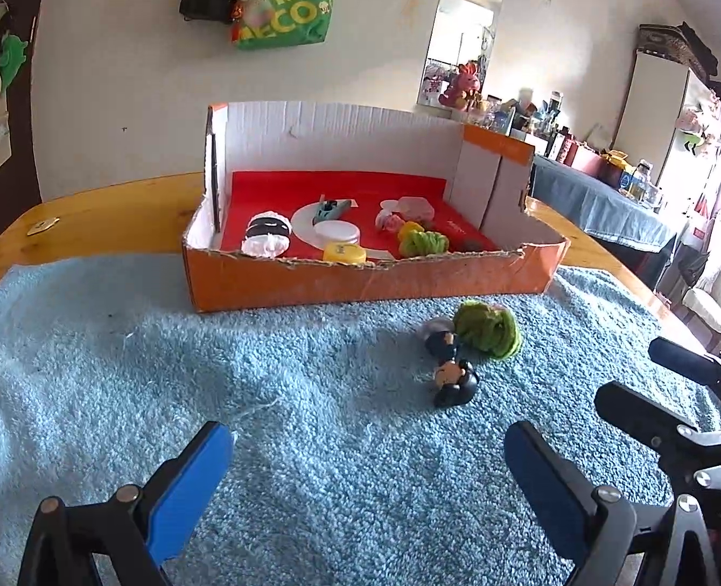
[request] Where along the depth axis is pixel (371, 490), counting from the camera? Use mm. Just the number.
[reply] 118
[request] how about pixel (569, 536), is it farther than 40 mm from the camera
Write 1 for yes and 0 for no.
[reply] 1
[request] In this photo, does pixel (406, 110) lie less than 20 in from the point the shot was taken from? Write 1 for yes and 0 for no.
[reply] 0
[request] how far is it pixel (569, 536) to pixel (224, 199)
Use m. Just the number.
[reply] 0.345
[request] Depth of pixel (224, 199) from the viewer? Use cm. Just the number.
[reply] 30.0
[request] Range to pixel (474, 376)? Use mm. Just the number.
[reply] 156
